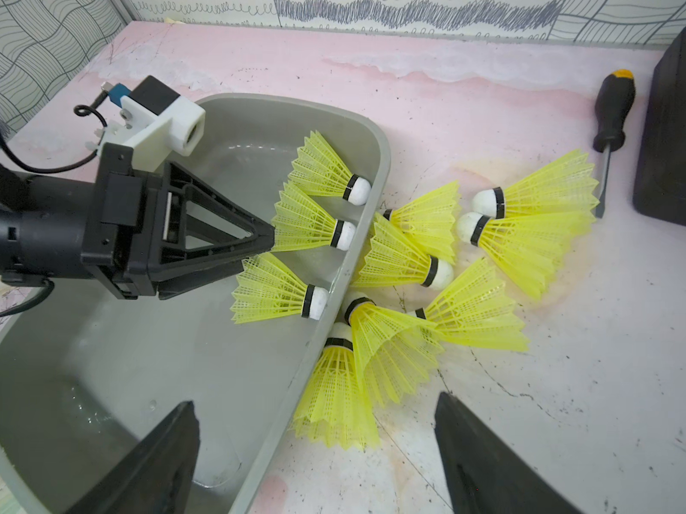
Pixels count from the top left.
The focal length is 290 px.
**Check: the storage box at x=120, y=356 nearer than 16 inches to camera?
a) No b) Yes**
b) Yes

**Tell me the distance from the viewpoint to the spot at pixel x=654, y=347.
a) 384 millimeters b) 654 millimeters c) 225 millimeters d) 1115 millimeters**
c) 225 millimeters

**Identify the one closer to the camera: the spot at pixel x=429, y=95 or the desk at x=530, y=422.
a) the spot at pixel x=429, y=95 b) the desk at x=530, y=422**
b) the desk at x=530, y=422

